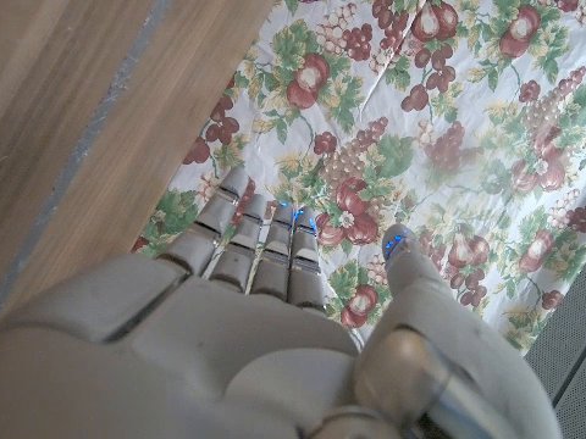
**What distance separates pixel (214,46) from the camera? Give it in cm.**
36.1

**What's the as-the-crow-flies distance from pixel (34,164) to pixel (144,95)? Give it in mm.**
113

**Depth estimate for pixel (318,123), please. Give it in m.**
0.512

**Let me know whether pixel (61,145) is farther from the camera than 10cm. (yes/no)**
yes

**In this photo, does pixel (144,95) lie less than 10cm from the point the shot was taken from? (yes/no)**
no

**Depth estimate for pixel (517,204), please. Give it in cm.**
55.0

